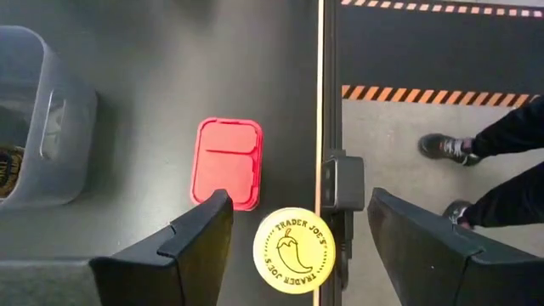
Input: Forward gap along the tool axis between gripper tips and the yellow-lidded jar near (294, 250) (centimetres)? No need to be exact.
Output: 3 cm or so.
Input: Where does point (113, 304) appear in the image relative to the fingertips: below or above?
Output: In the image, point (113, 304) is below the fingertips.
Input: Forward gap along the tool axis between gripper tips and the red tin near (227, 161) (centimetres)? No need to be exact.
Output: 8 cm or so.
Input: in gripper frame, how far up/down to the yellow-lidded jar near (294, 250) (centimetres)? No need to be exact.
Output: The gripper should go 5 cm down.
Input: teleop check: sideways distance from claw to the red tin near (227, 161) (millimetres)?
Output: Just about 43 mm left.
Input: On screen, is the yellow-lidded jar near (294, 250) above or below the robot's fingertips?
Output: In the picture, the yellow-lidded jar near (294, 250) is below the robot's fingertips.
